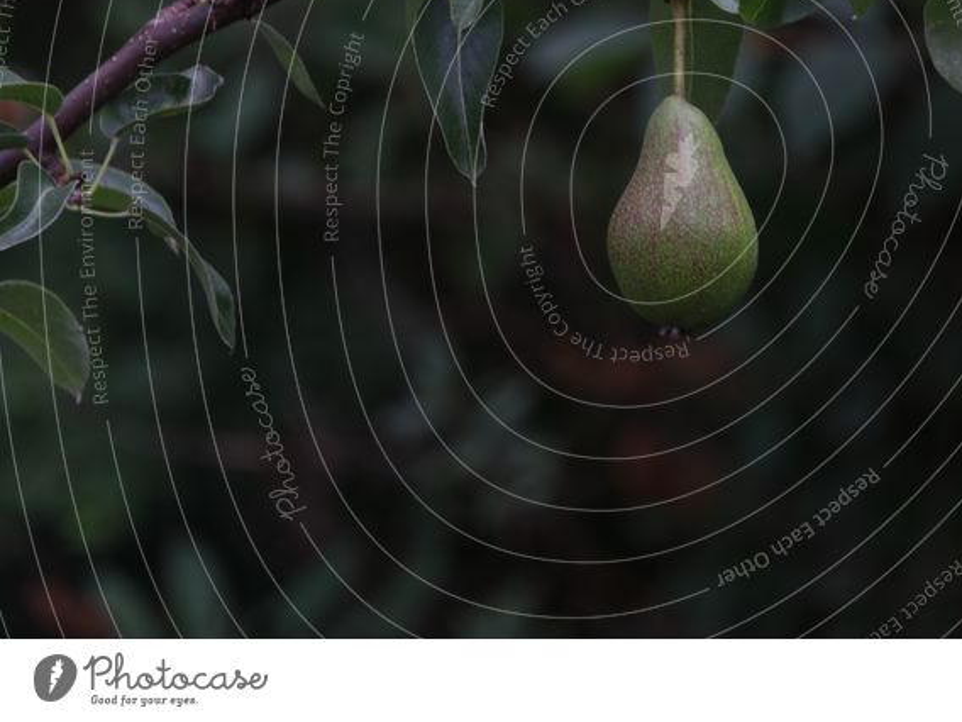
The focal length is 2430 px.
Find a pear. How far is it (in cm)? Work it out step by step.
Pixel: (683, 224)
Edge pixels: (678, 97), (685, 329)
Span in pixels = √((685 - 678)² + (329 - 97)²) = 232 px
Actual span ≈ 8.0 cm
Depth = focal length · actual span / span in pixels = 2430 · 8.0 / 232 = 83.8 cm
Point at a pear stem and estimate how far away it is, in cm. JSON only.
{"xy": [680, 41], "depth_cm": 84.1}
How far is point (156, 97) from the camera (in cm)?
88.1
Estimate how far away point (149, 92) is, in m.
0.883
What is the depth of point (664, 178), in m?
0.840
